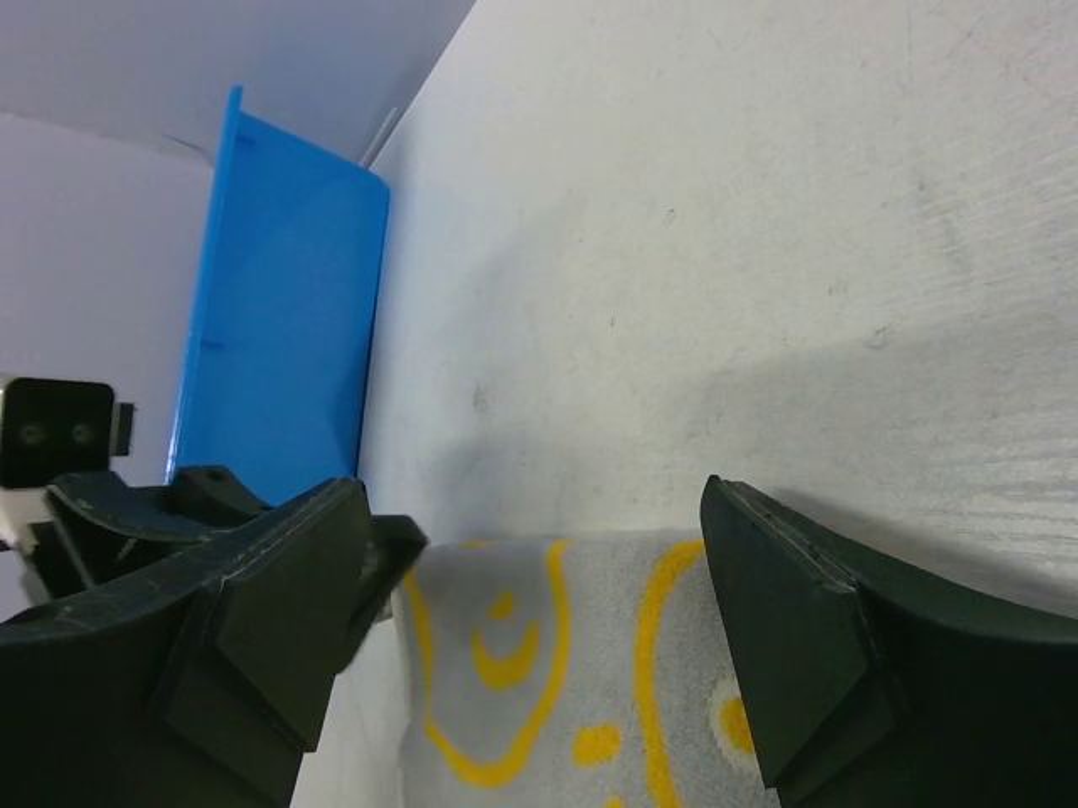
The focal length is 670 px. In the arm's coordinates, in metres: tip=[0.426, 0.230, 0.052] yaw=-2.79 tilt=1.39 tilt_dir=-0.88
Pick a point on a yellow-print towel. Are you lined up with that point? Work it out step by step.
Yellow-print towel: at (575, 682)
Where the gripper would land if lowered straight down: (692, 504)
Offset right in the image ≈ -0.058 m
Offset up in the image ≈ -0.048 m
Image right, in the arm's axes = (cos(yaw), sin(yaw)) = (cos(-2.79), sin(-2.79)) = (-0.939, -0.344)
Image up, in the arm's axes = (-sin(yaw), cos(yaw)) = (0.344, -0.939)
Move = offset right × image right + offset up × image up = -0.058 × (-0.939, -0.344) + (-0.048) × (0.344, -0.939) = (0.038, 0.065) m
Target = tip + move = (0.426, 0.230) + (0.038, 0.065) = (0.464, 0.295) m
Distance to move = √(0.038² + 0.065²) = 0.075 m
Lined up (within 0.02 m)? 0.075 ≥ 0.02, so no
